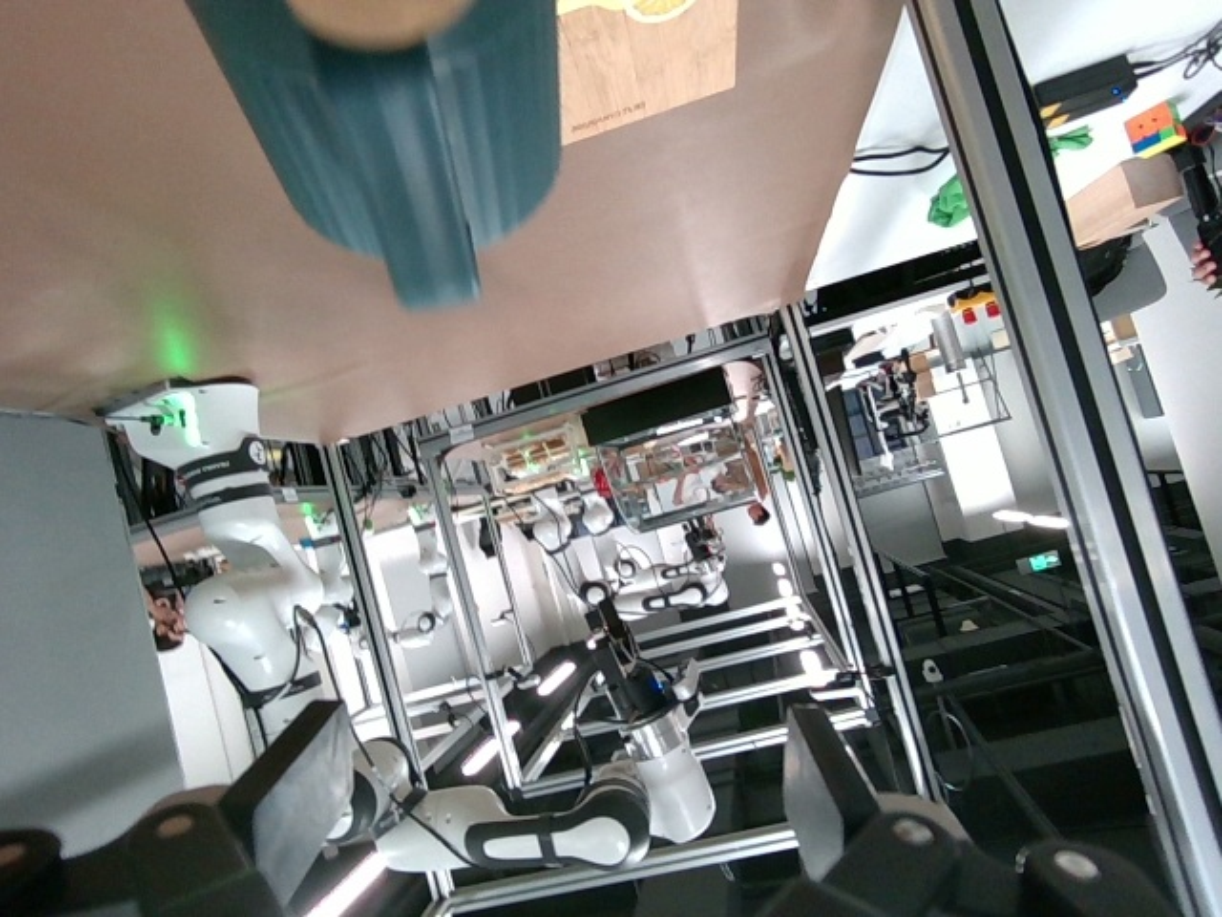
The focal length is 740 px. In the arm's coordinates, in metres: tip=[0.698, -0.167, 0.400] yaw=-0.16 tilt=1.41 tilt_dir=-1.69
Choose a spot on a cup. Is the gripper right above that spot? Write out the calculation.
Cup: at (382, 136)
Going straight down, the gripper lands at: (445, 306)
Error right in the picture ≈ 0.004 m
Error up in the picture ≈ 0.044 m
Picture right, in the arm's axes = (cos(yaw), sin(yaw)) = (cos(-0.16), sin(-0.16)) = (0.987, -0.159)
Picture up, in the arm's axes = (-sin(yaw), cos(yaw)) = (0.159, 0.987)
Move = error right × picture right + error up × picture up = 0.004 × (0.987, -0.159) + 0.044 × (0.159, 0.987) = (0.011, 0.043) m
Target = tip + move = (0.698, -0.167) + (0.011, 0.043) = (0.709, -0.124) m
Distance to move = √(0.011² + 0.043²) = 0.044 m
Lined up (within 0.02 m)? 0.044 ≥ 0.02, so no
